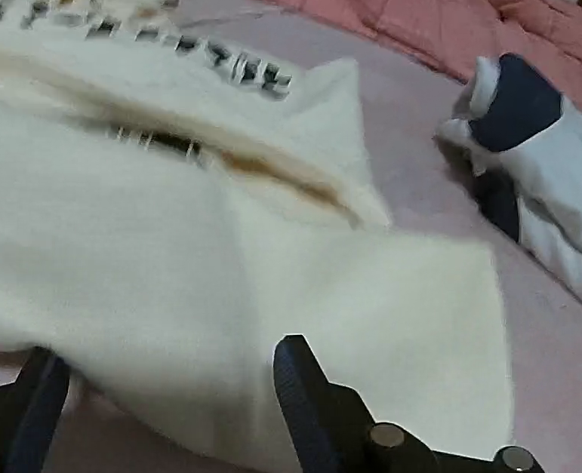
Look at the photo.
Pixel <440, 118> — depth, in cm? It's about 50.0 cm away.
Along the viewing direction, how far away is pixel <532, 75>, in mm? Estimated at 382 mm.
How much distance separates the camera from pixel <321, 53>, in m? It's 0.514 m away.
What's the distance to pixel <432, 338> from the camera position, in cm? It's about 17.8 cm away.
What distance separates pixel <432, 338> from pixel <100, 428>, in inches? They're about 5.0 in apart.
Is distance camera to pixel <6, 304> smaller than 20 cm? Yes.
